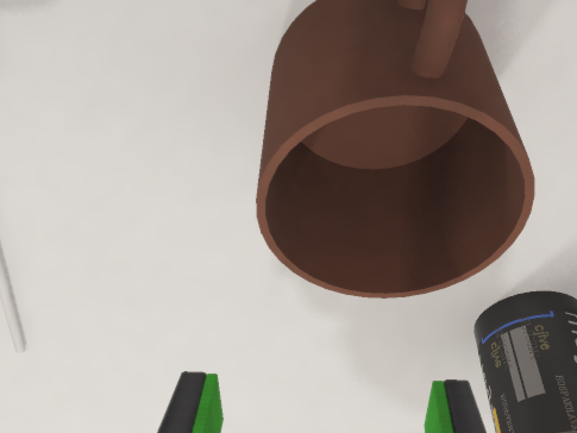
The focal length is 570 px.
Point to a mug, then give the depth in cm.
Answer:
[390, 164], 26.1 cm

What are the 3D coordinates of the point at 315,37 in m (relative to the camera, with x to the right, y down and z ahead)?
(0.009, -0.060, 0.192)

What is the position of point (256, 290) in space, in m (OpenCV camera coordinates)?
(-0.019, 0.044, 0.337)

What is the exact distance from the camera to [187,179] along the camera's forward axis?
278 millimetres

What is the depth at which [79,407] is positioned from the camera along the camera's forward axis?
1.473 feet

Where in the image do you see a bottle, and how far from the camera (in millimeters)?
(560, 412), 274 millimeters

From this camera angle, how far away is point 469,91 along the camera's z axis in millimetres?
159

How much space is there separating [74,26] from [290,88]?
9.9 cm

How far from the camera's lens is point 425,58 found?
0.154 meters

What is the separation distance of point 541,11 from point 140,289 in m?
0.255

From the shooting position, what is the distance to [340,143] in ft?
0.832

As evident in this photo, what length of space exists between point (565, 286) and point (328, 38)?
226 millimetres

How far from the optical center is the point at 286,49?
0.210m

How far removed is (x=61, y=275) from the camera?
0.334 meters

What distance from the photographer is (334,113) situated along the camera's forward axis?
156 mm

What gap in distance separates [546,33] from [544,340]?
169 mm
